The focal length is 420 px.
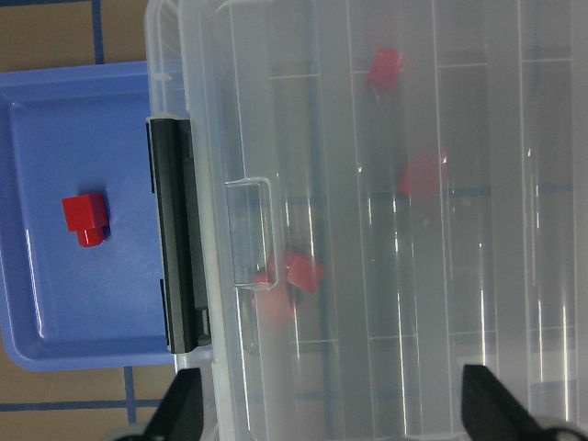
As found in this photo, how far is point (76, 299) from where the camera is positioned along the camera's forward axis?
48.5 cm

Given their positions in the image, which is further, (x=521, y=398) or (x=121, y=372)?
(x=121, y=372)

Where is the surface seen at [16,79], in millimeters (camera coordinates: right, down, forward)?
(-289, -144, 435)

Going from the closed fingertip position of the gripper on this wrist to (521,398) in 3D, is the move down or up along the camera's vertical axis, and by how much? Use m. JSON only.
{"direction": "down", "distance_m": 0.068}

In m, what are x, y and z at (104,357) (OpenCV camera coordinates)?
(-0.219, 0.156, 0.479)

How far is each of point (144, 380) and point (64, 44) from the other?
0.386m

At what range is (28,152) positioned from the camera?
1.548 feet

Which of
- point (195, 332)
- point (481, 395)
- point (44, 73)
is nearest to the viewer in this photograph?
point (481, 395)

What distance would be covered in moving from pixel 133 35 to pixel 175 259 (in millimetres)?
324

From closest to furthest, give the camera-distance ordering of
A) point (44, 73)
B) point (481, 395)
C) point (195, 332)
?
point (481, 395)
point (195, 332)
point (44, 73)

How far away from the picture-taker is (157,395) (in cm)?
49.6

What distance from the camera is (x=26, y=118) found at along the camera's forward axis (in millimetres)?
467

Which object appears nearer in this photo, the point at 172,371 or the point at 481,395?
the point at 481,395

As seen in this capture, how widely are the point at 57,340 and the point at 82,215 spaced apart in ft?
0.511

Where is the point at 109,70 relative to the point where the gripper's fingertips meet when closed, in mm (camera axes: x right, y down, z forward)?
(-205, -212, 275)

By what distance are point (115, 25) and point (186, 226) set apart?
0.326 metres

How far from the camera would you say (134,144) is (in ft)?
1.534

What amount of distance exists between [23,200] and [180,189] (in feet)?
1.118

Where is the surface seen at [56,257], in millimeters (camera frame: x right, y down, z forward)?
(-274, 43, 481)

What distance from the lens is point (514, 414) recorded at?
113 mm

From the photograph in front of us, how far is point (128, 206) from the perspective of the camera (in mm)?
474

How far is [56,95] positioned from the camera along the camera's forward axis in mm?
455

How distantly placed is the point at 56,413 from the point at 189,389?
1.595 feet

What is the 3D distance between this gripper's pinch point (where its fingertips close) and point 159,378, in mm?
396

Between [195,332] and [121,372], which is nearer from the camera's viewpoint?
[195,332]

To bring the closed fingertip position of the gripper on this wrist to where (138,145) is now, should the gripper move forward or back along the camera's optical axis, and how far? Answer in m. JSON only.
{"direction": "forward", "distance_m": 0.307}

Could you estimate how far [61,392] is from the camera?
50.1cm
